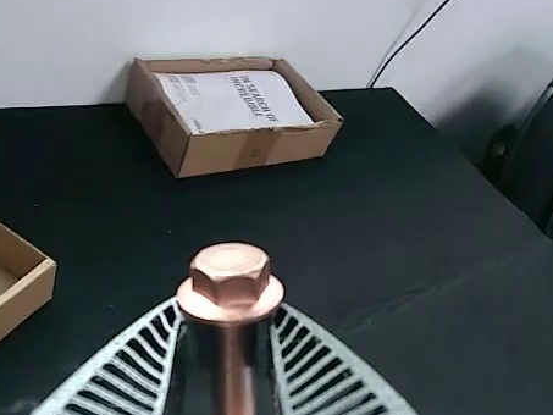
the spot at pixel (247, 274) camera distance:
4.6 inches
depth reading for the spot at pixel (501, 366):
20.9 inches
distant one of the spot at pixel (151, 98), the spot at pixel (48, 413):
the spot at pixel (151, 98)
camera distance difference the spot at pixel (321, 49) vs the spot at pixel (189, 20):
5.7 inches
